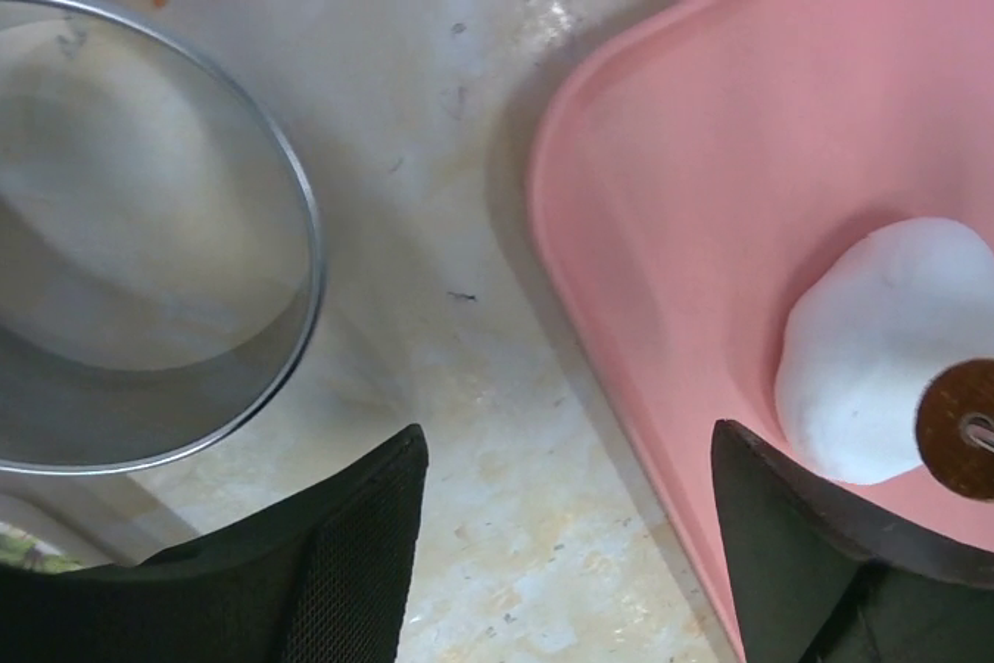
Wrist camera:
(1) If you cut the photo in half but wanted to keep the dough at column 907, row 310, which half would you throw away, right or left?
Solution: Left
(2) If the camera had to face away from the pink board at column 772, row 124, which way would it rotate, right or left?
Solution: Left
